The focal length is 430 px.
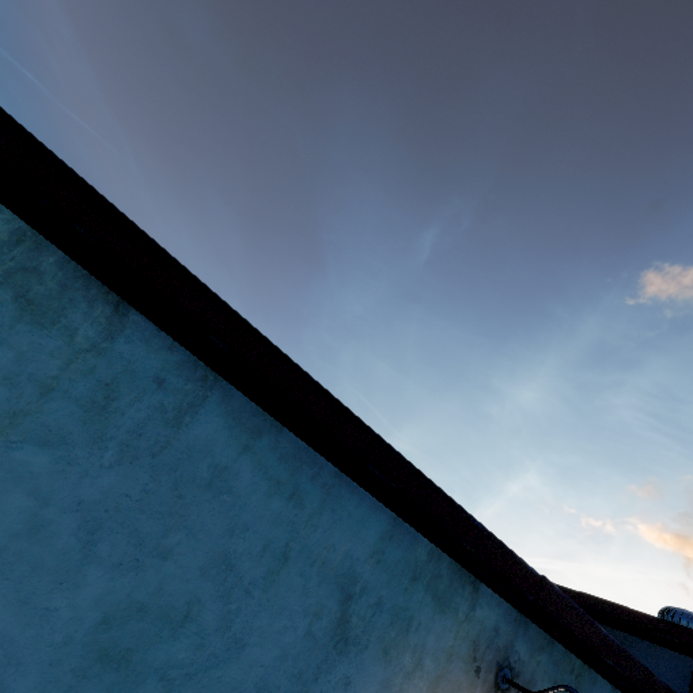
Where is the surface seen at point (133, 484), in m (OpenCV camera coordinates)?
(-0.87, 0.57, 1.72)

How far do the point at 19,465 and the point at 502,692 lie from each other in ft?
9.64

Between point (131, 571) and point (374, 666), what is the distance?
135cm

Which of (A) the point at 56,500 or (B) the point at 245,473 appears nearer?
(A) the point at 56,500

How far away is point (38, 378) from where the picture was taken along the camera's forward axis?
162 centimetres

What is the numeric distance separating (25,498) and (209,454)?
68 cm

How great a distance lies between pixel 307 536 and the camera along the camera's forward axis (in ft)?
6.79

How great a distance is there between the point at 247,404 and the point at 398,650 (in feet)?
5.15

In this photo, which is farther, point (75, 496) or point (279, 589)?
point (279, 589)

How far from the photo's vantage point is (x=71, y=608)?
1.54 meters

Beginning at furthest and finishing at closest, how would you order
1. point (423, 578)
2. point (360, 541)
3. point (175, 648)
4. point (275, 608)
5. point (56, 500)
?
1. point (423, 578)
2. point (360, 541)
3. point (275, 608)
4. point (175, 648)
5. point (56, 500)

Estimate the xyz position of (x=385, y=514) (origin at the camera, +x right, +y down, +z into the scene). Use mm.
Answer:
(210, 936, 2319)

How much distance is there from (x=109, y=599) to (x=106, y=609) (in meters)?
0.03

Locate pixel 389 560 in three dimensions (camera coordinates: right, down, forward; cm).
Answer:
(23, 118, 228)

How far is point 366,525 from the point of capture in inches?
88.5

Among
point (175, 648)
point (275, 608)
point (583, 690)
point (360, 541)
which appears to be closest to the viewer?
point (175, 648)

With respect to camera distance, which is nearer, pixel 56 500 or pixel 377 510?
pixel 56 500

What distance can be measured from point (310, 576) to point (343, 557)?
0.20 m

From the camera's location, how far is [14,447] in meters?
1.55

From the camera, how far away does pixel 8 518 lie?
150 cm

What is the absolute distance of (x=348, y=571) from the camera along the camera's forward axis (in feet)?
7.05

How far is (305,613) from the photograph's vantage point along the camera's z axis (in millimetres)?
1993

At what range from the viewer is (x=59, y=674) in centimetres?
148
